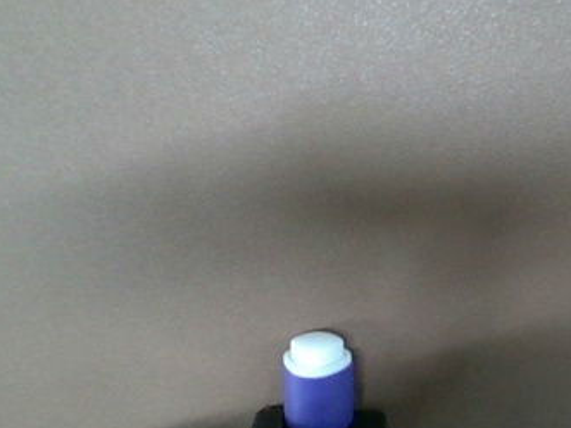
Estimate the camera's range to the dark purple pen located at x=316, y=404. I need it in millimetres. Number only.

143

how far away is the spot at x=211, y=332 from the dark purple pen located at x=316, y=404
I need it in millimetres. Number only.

29

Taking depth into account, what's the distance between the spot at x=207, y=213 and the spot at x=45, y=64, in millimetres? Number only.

47

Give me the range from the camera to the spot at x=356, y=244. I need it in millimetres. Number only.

145

